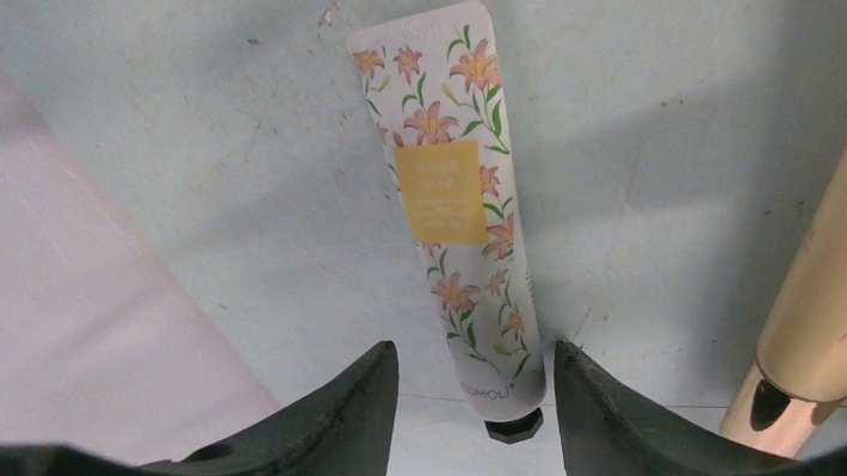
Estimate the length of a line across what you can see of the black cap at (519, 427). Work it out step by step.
Physical span ≈ 1.6 cm
Endpoints: (490, 435), (542, 422)
Apparent span = √((542 − 490)² + (435 − 422)²) = 54 px
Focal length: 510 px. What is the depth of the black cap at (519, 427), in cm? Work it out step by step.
Distance = focal length × physical span ÷ apparent span = 510 × 1.6 ÷ 54 = 15.1 cm
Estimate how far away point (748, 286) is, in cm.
11.0
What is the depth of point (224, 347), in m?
0.283
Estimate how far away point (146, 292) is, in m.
0.259
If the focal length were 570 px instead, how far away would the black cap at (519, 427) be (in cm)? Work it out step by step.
Distance = focal length × physical span ÷ apparent span = 570 × 1.6 ÷ 54 = 16.9 cm
